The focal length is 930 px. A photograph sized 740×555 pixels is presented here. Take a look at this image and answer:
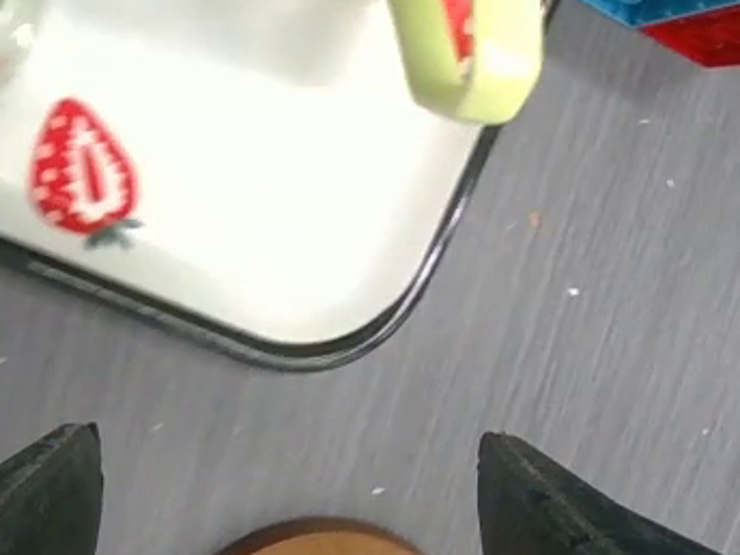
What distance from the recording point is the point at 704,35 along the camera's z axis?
0.298 m

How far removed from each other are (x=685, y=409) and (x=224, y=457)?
168mm

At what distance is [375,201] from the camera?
11.67 inches

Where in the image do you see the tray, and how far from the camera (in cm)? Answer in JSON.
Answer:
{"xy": [250, 179], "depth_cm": 28.3}

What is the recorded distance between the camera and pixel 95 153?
270 millimetres

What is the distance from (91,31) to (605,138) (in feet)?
0.551

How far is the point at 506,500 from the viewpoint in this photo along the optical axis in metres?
0.128

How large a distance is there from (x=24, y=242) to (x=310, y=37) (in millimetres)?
104

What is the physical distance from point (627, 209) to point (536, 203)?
3.3 centimetres

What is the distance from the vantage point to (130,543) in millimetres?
295

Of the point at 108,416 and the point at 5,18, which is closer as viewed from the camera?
the point at 5,18

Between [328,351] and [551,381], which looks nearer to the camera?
[328,351]

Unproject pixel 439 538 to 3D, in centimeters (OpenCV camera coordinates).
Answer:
(2.4, 9.2, 32.5)

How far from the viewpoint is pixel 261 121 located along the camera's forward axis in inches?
11.12

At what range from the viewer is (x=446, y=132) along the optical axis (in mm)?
300

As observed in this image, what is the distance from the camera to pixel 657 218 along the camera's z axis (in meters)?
0.328

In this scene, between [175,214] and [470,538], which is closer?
[175,214]

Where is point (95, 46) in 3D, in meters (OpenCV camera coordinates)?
(-0.079, -0.066, 0.266)
